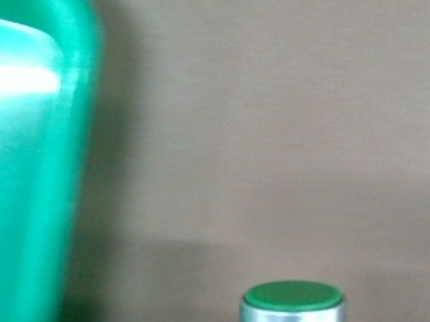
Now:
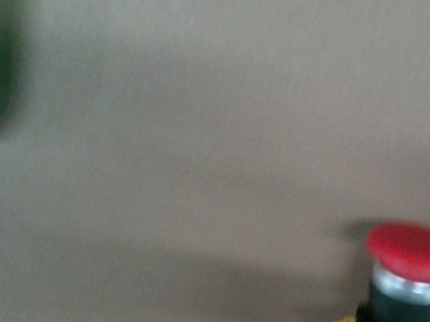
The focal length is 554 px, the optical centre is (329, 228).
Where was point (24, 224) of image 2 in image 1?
out of view
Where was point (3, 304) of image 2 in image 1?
out of view
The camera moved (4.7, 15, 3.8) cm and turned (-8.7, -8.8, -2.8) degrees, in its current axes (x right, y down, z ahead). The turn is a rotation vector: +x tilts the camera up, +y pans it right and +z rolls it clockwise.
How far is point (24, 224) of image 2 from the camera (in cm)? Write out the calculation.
Match in image 1: out of view, so can't triangulate
Depth by eye ≈ 23.5 cm
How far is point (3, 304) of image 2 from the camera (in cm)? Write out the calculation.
Match in image 1: out of view, so can't triangulate
Depth by eye ≈ 24.8 cm
